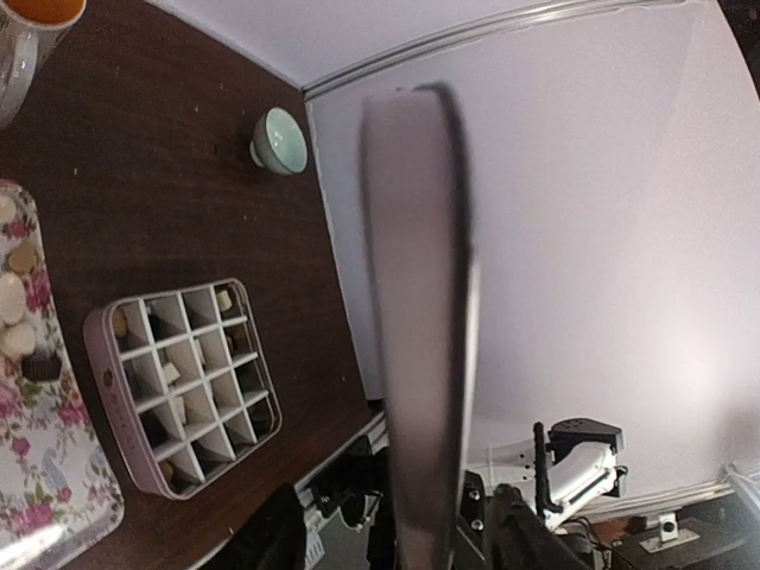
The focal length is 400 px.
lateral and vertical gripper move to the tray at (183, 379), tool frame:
0.205 m left, then 0.131 m down
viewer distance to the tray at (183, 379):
0.349 m
